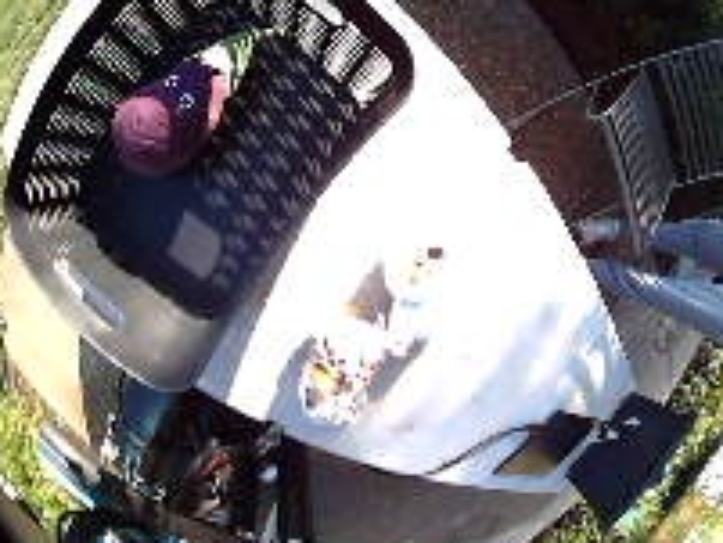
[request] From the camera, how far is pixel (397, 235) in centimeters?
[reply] Looks like 35.1 cm.
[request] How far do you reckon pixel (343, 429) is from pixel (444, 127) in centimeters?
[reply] They're about 50.2 cm apart.
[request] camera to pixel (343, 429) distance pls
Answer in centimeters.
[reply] Its depth is about 44.3 cm.
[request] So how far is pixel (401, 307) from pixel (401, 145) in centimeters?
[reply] About 20.1 cm.
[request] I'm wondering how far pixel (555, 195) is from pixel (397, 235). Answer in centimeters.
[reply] About 99.5 cm apart.
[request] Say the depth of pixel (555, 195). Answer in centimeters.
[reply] 92.9 cm from the camera.
